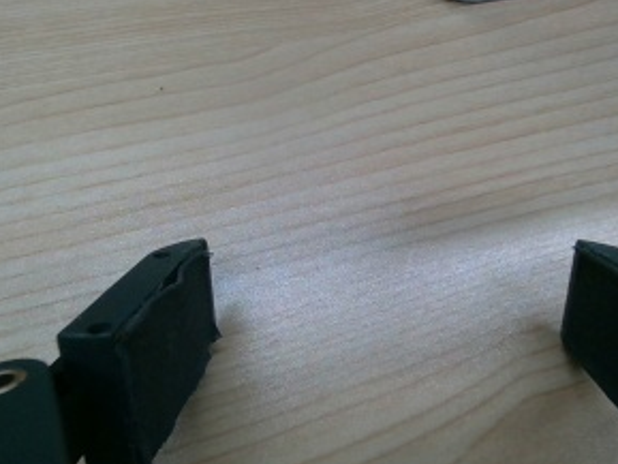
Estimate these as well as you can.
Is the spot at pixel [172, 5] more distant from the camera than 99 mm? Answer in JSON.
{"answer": true}
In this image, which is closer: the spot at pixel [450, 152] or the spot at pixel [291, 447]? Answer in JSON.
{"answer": "spot at pixel [291, 447]"}
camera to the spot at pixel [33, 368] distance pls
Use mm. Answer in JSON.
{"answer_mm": 63}
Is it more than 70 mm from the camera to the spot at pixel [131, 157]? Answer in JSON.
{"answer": true}
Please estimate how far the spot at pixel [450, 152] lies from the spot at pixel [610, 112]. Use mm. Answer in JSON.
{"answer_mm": 52}
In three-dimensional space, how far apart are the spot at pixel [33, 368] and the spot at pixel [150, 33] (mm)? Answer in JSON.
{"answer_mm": 127}
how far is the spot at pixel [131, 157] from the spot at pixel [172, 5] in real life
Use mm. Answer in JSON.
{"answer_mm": 66}
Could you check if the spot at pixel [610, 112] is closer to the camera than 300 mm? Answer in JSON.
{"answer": true}
